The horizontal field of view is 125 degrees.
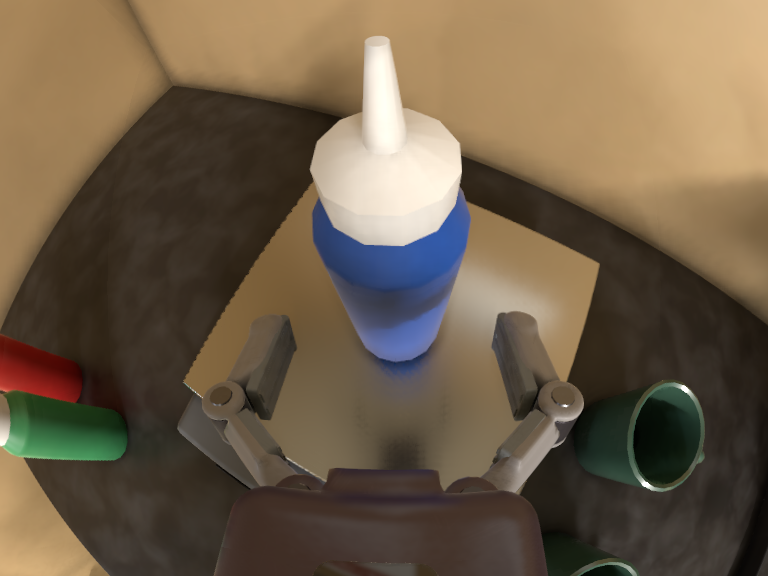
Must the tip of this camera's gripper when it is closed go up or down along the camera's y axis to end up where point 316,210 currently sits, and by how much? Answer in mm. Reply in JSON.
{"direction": "up", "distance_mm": 40}

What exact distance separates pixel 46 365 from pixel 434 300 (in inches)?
15.74

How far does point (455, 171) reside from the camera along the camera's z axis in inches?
3.42

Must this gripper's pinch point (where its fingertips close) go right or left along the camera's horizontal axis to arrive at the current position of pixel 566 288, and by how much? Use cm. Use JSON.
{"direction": "right", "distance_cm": 13.4}

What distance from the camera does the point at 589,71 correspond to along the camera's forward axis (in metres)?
0.214

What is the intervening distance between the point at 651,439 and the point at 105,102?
83.7 centimetres

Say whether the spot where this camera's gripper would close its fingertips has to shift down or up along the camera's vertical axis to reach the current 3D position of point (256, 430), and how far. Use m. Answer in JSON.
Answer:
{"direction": "down", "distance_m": 0.021}

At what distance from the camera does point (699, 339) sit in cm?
27.7

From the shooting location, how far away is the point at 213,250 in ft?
1.140

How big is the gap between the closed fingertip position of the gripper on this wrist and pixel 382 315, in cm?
1.5

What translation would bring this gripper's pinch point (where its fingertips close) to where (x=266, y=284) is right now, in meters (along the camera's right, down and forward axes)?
(-0.092, -0.017, 0.136)

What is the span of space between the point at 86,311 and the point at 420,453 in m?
0.422

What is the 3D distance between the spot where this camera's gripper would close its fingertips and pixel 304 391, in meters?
0.131

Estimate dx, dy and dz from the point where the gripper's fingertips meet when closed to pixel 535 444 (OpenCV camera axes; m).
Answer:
(0.032, 0.022, -0.048)

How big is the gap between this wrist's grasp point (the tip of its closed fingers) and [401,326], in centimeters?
2.9

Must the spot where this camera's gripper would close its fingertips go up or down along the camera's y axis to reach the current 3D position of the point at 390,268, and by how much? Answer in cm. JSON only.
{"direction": "up", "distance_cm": 2.0}

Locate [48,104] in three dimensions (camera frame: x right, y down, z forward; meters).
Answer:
(-0.500, -0.274, 0.300)

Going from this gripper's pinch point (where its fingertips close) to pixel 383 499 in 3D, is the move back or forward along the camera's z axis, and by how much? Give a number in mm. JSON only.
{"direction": "back", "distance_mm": 66}

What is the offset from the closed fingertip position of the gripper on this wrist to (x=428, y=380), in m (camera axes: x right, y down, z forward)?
(0.026, 0.046, 0.104)

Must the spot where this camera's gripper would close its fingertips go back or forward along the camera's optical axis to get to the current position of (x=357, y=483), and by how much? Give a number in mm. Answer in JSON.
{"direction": "back", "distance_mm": 61}
